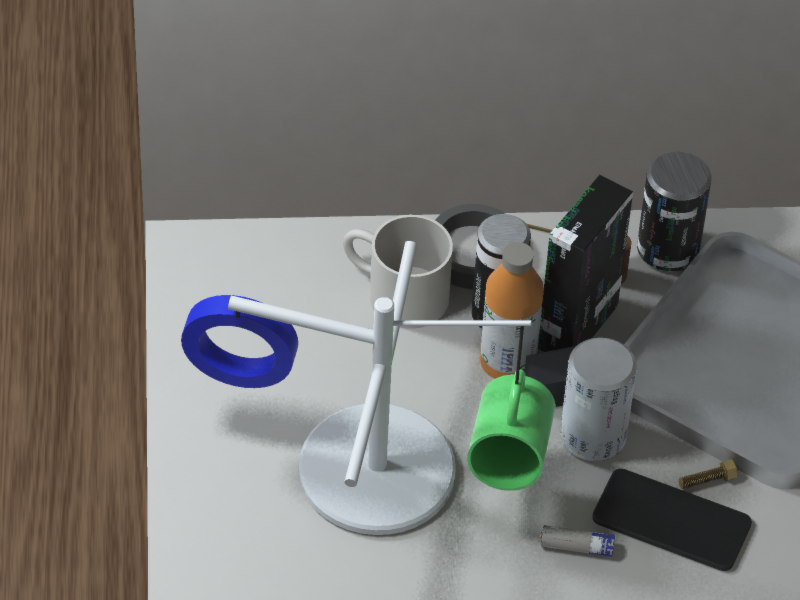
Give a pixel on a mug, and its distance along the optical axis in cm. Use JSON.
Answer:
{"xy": [426, 268], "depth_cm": 331.4}

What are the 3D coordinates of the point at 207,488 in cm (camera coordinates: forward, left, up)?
(313.7, 18.9, -18.5)

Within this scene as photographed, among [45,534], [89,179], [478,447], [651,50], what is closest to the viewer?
[478,447]

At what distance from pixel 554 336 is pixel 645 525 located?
0.757 feet

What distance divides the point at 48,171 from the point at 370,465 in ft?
4.508

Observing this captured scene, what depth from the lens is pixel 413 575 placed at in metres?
3.080

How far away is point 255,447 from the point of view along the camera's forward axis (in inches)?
124.82

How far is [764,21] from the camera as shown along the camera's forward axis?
140.32 inches

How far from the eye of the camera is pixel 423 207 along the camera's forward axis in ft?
12.398

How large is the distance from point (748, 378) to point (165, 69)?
775mm

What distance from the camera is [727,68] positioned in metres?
3.621

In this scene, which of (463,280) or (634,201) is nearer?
(463,280)

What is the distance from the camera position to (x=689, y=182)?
3.247 m

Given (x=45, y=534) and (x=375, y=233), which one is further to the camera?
(x=45, y=534)

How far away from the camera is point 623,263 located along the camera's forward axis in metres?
3.245

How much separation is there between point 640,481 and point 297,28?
70.5 centimetres

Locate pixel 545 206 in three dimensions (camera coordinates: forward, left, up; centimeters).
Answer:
(379.0, -17.2, 11.1)

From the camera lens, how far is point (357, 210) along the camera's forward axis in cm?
377.7
